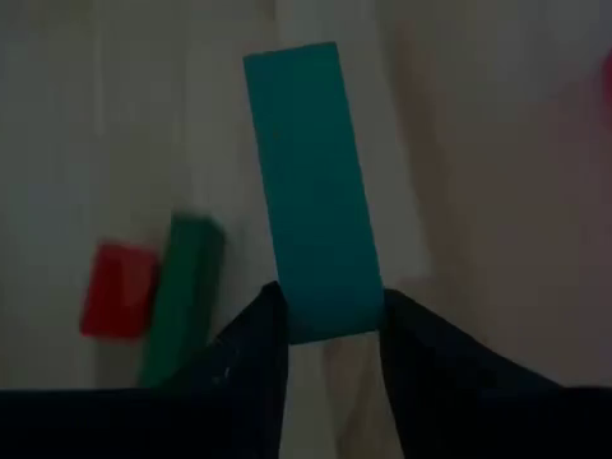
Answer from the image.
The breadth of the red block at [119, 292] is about 2 cm.
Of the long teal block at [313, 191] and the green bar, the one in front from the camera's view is the long teal block.
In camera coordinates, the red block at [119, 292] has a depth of 14 cm.
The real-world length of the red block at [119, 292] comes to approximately 3 cm.
